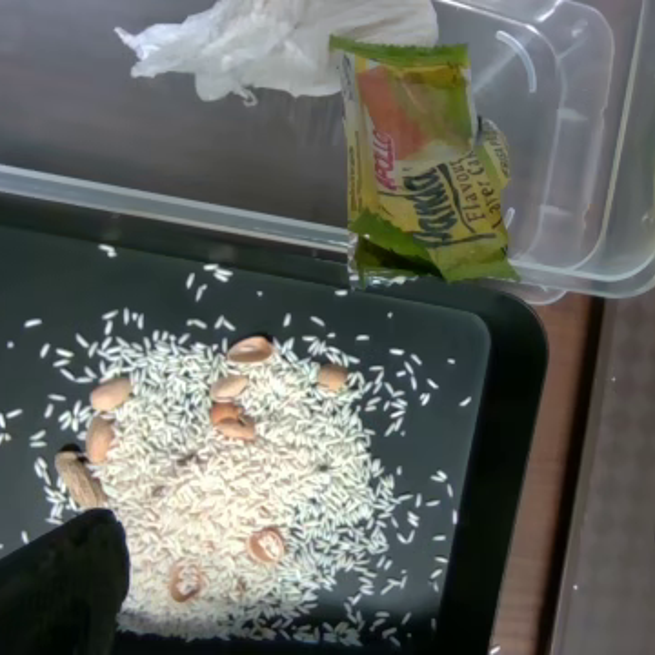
Question: Tell me the up/down offset of the crumpled white wrapper located at x=241, y=46 relative to the end effector's line of sight in the wrist image. Report lengths in mm. Answer in a sentence.
Answer: I'd say 70 mm up.

Question: Tell me the along-axis distance from the gripper's tips to the black tray located at x=503, y=392. Report lengths in mm. Tell me briefly.
Answer: Close to 161 mm.

Question: How far forward along the gripper's pointing direction does the crumpled white wrapper located at x=241, y=46 sit relative to the gripper's fingertips? Report lengths in mm. Answer in a sentence.
Answer: I'd say 164 mm.

